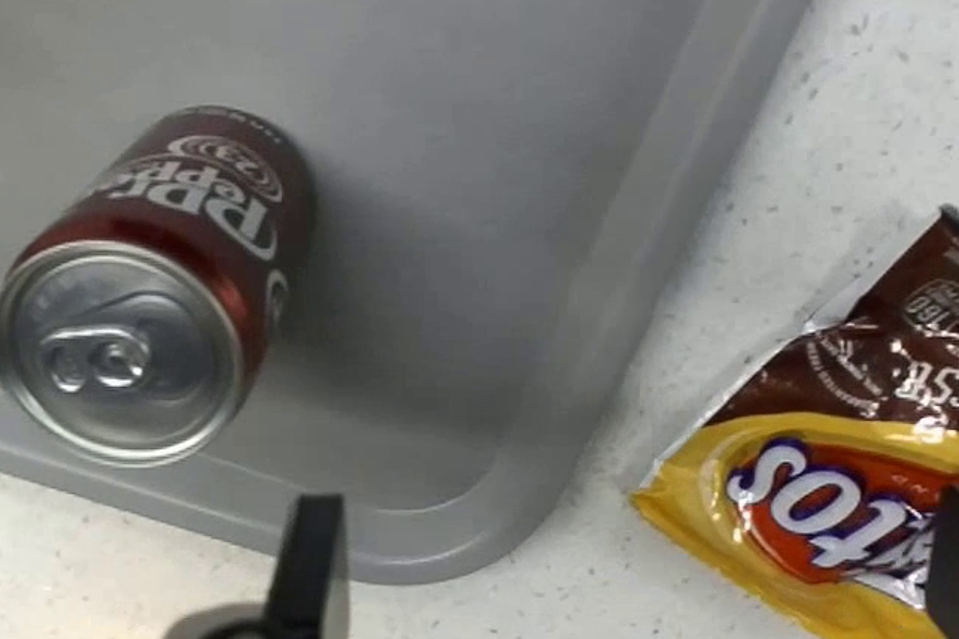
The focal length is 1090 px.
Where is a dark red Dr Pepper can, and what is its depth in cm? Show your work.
Pixel: (149, 282)
Edge pixels: (81, 197), (256, 372)
Apparent size = sqrt((256 - 81)^2 + (372 - 197)^2) = 247 px
Real size ≈ 5.4 cm
Distance from the camera = focal length * real size / apparent size = 1090 * 5.4 / 247 = 23.8 cm
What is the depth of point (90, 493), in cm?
36.3
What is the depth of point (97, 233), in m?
0.224
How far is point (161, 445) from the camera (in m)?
0.242
